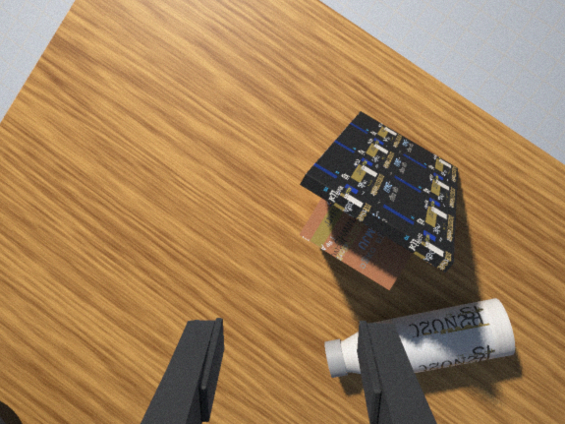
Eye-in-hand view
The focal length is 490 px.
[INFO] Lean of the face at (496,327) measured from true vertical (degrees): 72°
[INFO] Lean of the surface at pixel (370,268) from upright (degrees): 90°
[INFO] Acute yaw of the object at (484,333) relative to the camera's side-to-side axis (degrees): 13°
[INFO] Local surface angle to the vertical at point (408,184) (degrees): 25°
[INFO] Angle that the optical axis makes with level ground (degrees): 83°
